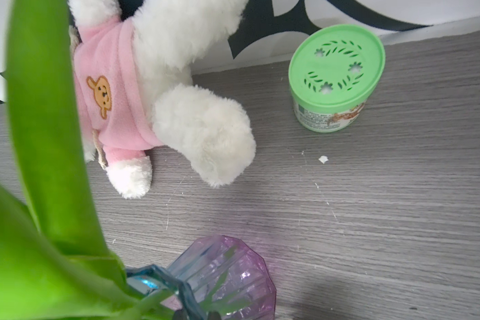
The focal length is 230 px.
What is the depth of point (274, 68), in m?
0.261
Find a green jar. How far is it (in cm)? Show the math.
Location: (336, 74)
Edge pixels: (294, 53), (368, 98)
Span in pixels = √((368 - 294)² + (98 - 53)²) = 87 px
Physical span ≈ 6.9 cm
Distance = focal length × physical span / span in pixels = 230 × 6.9 / 87 = 18.2 cm
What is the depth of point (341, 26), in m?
0.182
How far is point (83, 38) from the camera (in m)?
0.238
